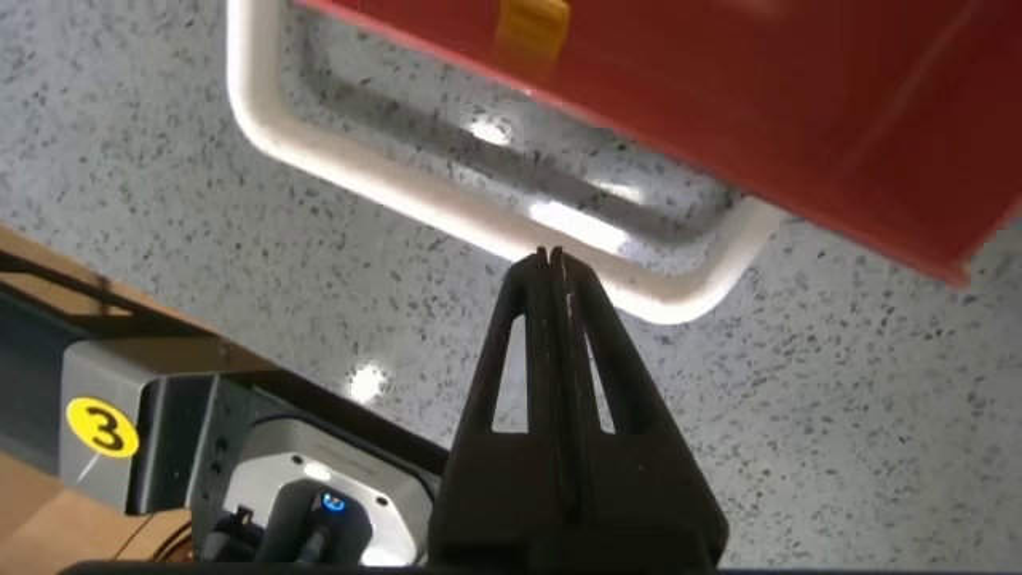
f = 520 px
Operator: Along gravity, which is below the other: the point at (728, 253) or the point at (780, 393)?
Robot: The point at (780, 393)
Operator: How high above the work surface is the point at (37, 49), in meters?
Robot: 0.000 m
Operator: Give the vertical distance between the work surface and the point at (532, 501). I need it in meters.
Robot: 0.119 m
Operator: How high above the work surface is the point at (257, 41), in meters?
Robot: 0.029 m
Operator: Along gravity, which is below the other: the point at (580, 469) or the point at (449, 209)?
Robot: The point at (449, 209)
